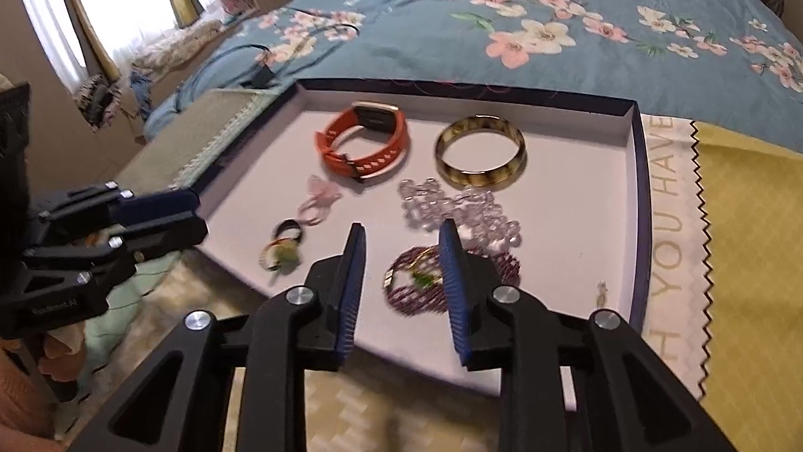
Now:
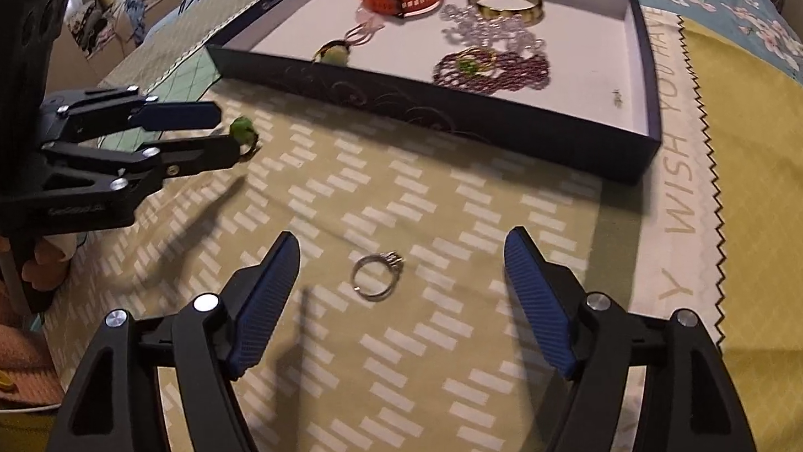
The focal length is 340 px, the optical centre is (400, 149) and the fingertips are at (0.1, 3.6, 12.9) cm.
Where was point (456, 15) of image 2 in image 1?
[414, 196]
